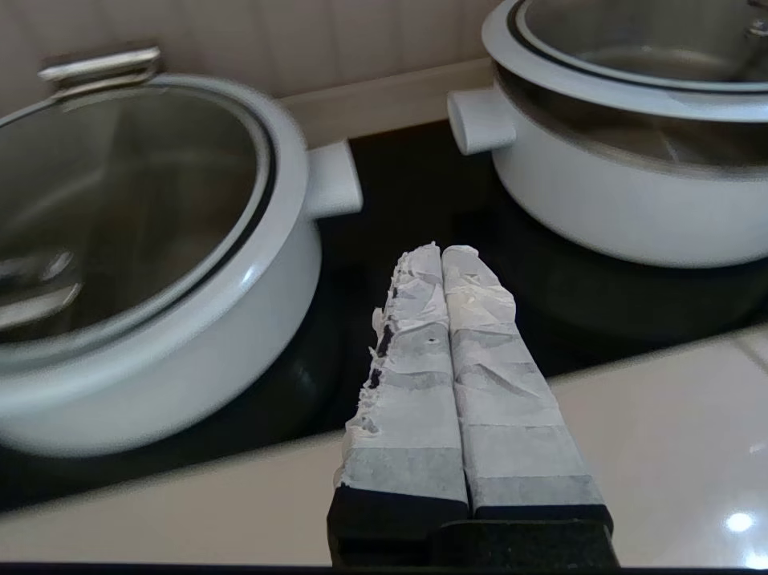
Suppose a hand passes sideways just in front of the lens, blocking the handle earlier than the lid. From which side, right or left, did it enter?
Right.

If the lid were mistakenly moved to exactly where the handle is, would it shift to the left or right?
Right.

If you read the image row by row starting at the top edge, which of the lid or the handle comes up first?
The handle.

